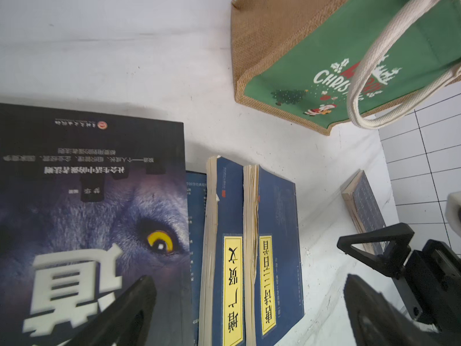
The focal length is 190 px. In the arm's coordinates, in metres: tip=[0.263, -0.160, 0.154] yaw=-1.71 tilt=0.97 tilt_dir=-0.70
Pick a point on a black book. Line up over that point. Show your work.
Black book: at (73, 210)
Where the gripper would land: (182, 266)
Offset right in the image ≈ -0.076 m
Offset up in the image ≈ 0.038 m
Image right, in the arm's axes = (cos(yaw), sin(yaw)) = (cos(-1.71), sin(-1.71)) = (-0.139, -0.990)
Image up, in the arm's axes = (-sin(yaw), cos(yaw)) = (0.990, -0.139)
Move = offset right * image right + offset up * image up = -0.076 * (-0.139, -0.990) + 0.038 * (0.990, -0.139) = (0.048, 0.070) m
New position = tip + move = (0.263, -0.160) + (0.048, 0.070) = (0.311, -0.090) m
Distance to move = sqrt(0.048^2 + 0.070^2) = 0.085 m
Already lined up (within 0.02 m)? 0.085 >= 0.02, so no
